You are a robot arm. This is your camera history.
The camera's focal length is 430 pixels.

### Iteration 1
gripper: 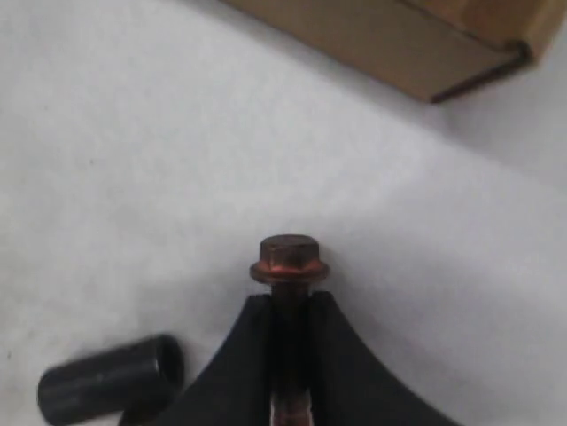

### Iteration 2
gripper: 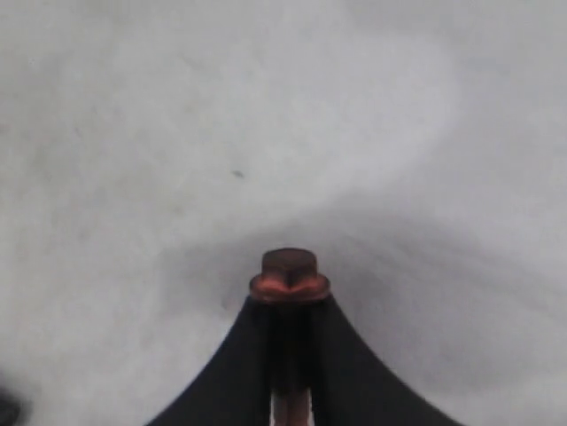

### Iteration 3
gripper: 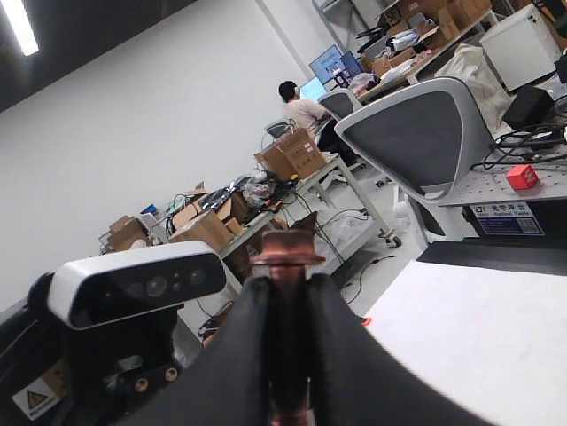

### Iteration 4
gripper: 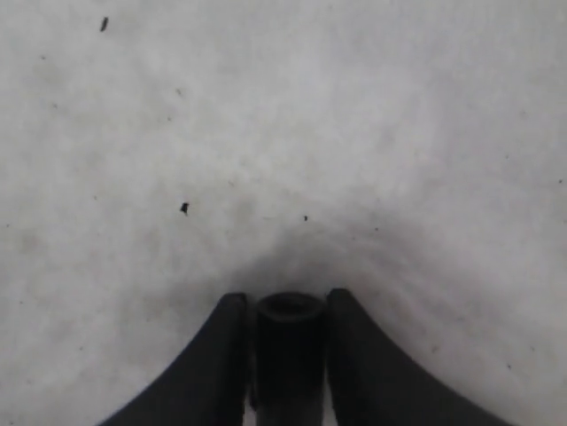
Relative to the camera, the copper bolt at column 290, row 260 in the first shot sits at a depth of 4.1 inches.
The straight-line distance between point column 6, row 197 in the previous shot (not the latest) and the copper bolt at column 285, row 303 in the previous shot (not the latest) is 186.7 inches.
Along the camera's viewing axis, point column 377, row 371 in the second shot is 3.1 inches out.
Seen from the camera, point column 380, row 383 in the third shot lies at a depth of 2.7 inches.
